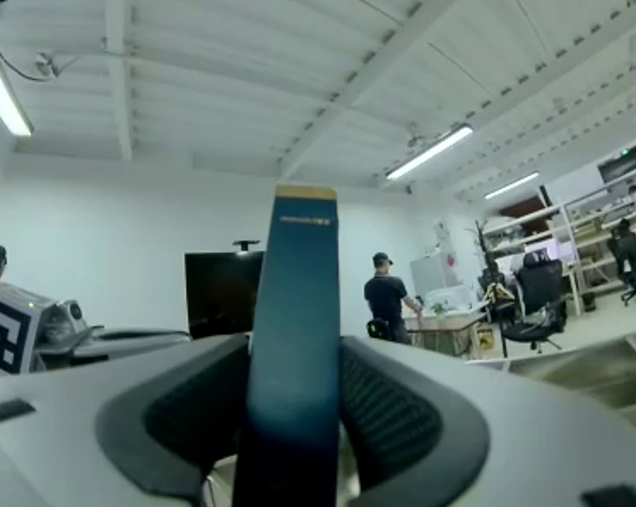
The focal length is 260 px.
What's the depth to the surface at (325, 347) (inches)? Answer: 4.2 inches
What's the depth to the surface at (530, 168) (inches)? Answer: 150.8 inches
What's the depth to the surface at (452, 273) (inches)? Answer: 150.7 inches
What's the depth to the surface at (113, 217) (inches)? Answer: 82.0 inches
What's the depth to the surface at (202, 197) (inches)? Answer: 102.0 inches
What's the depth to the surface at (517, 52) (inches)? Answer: 68.1 inches
